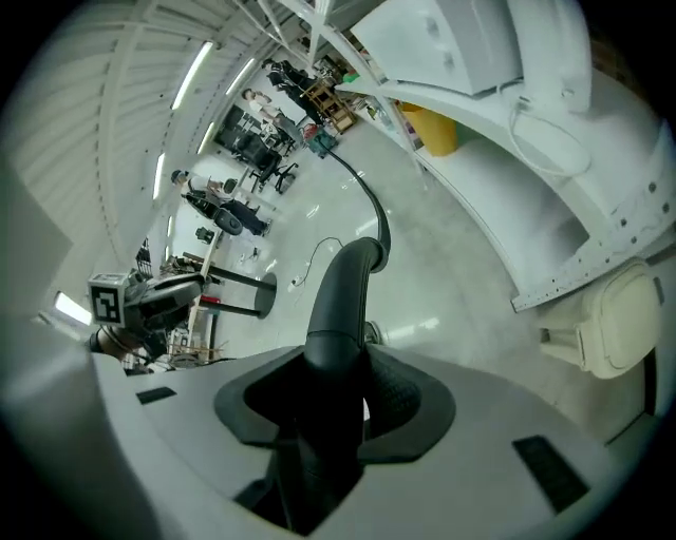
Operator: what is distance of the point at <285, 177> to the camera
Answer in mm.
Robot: 2929 millimeters.
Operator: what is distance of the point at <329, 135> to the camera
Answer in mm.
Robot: 1902 millimeters.
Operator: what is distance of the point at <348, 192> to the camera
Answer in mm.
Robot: 1394 millimeters.
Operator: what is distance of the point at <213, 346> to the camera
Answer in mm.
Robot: 3106 millimeters.
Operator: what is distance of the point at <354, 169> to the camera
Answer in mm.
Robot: 1449 millimeters.
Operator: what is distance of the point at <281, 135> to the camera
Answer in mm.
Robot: 3195 millimeters.
